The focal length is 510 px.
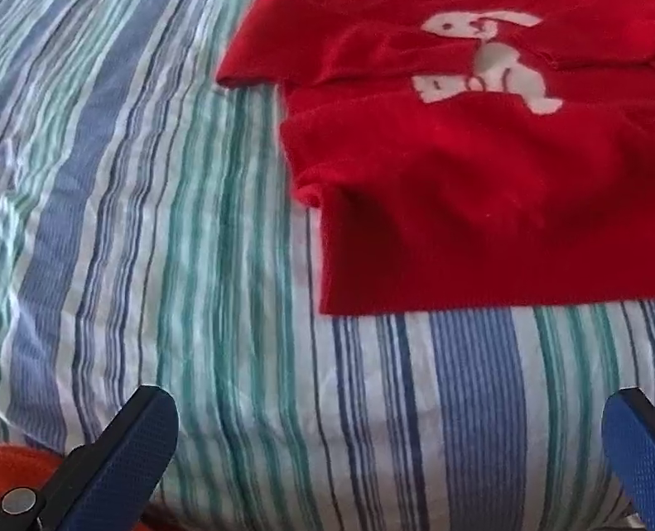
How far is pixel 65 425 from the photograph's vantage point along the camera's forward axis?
0.291m

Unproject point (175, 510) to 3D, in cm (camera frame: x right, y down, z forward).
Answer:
(-9.6, 14.9, 27.7)

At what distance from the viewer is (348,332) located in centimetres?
29.0

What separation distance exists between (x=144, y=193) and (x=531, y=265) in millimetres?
283

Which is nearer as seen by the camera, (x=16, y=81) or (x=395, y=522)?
(x=395, y=522)

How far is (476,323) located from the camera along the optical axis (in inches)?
10.90

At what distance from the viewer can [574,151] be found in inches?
12.46

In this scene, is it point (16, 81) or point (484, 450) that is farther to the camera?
point (16, 81)

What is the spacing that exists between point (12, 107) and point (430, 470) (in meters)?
0.558

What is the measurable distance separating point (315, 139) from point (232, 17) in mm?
227

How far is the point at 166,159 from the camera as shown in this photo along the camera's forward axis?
391mm

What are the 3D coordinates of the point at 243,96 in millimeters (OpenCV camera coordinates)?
(-74, -143, 414)

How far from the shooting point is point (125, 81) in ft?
1.512

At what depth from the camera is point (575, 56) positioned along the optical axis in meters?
0.364

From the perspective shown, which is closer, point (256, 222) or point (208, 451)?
point (208, 451)

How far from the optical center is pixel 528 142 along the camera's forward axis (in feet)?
1.068

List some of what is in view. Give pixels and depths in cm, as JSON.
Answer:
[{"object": "red sweater", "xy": [500, 159], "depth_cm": 32.3}, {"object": "striped bed", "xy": [103, 109], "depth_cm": 44.2}]

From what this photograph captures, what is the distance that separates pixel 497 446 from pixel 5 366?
335 mm
